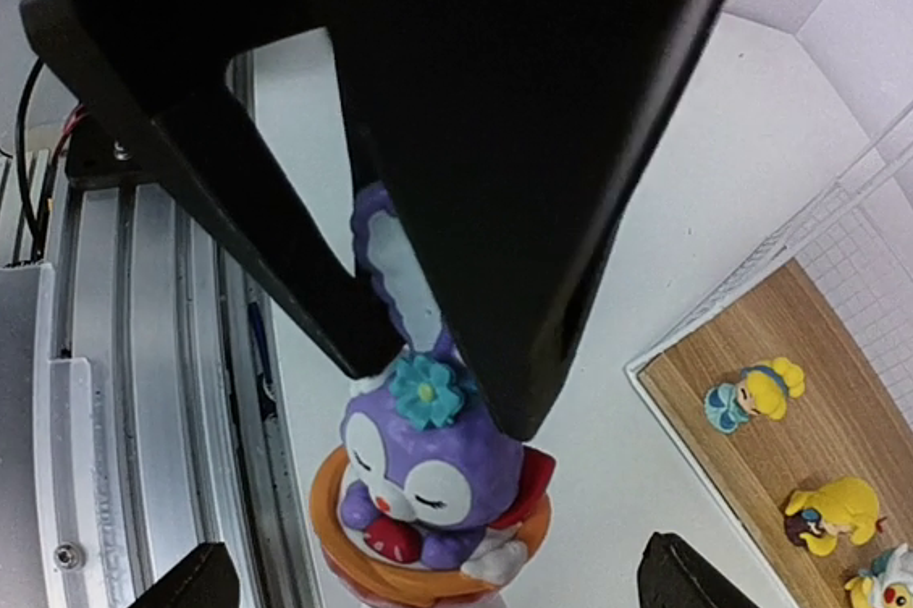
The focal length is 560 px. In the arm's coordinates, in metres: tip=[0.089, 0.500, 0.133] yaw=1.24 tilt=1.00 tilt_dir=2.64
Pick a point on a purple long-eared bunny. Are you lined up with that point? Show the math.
Purple long-eared bunny: at (435, 466)
Going straight down, the gripper lands at: (430, 577)
Offset right in the picture ≈ -0.002 m
Offset up in the picture ≈ 0.018 m
Picture right, in the arm's axes = (cos(yaw), sin(yaw)) = (cos(1.24), sin(1.24)) = (0.325, 0.946)
Picture up, in the arm's axes = (-sin(yaw), cos(yaw)) = (-0.946, 0.325)
Move = offset right × picture right + offset up × picture up = -0.002 × (0.325, 0.946) + 0.018 × (-0.946, 0.325) = (-0.018, 0.004) m
New position = tip + move = (0.089, 0.500) + (-0.018, 0.004) = (0.071, 0.504) m
Distance to move = √((-0.018)² + 0.004²) = 0.018 m
Lined up (within 0.02 m)? 0.018 < 0.02, so yes
